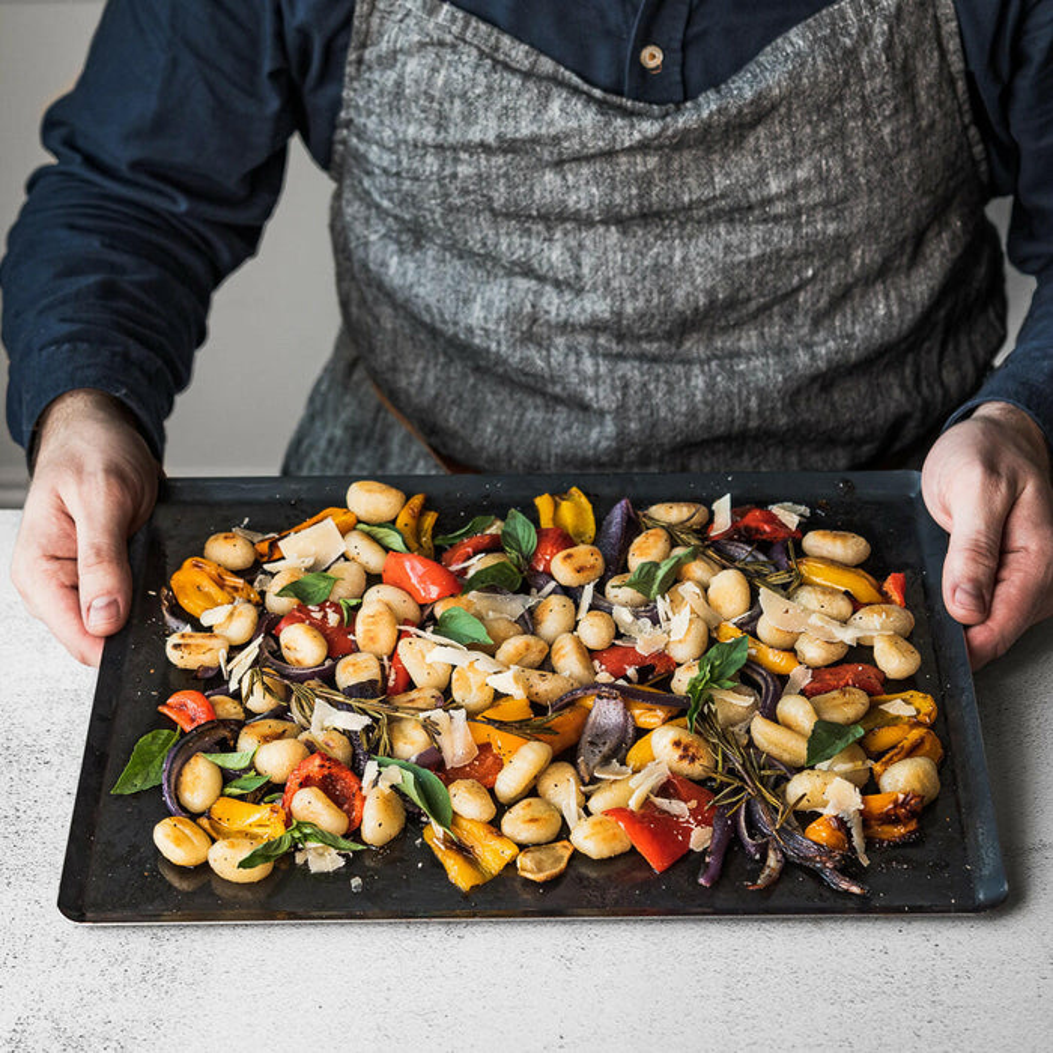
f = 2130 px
Q: The length of the shaved parmesan seen at (x=804, y=619) is what?
A: That's around 2.1 inches.
Q: How far does the rosemary sprig seen at (x=746, y=566) extend at its longest?
A: Around 3.5 inches long.
Q: How far does the shaved parmesan seen at (x=804, y=619) lie from the point of view of this shot?
A: 41.3 inches, roughly.
Q: Estimate, in the real 3D scene, the distance from the rosemary sprig seen at (x=746, y=566) to the roasted red pepper piece seen at (x=665, y=825).
A: Around 7.3 inches.
Q: Give the depth of the rosemary sprig seen at (x=746, y=566) relative to the camera.
A: 42.9 inches, roughly.
